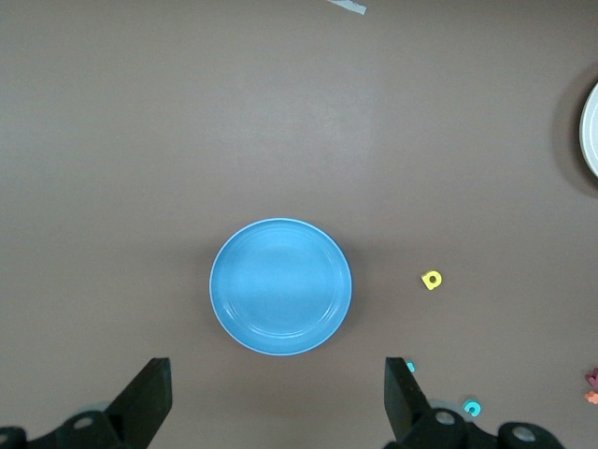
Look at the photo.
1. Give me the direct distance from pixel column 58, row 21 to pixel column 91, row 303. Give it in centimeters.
39.2
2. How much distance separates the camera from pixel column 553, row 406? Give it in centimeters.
55.8
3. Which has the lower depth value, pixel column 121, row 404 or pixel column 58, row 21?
pixel column 121, row 404
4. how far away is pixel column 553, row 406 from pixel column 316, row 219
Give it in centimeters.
47.2
